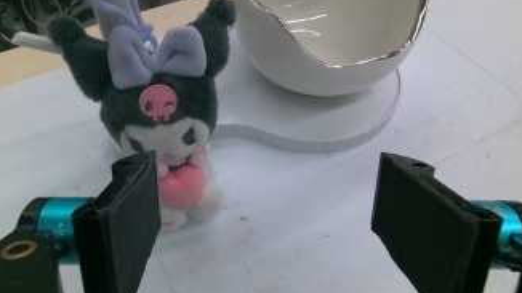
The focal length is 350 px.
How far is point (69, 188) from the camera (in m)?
0.25
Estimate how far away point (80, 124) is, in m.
0.28
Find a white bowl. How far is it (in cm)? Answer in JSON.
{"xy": [329, 18], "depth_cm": 29.4}
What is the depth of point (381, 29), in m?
0.27
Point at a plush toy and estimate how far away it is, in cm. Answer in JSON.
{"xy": [152, 88], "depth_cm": 17.4}
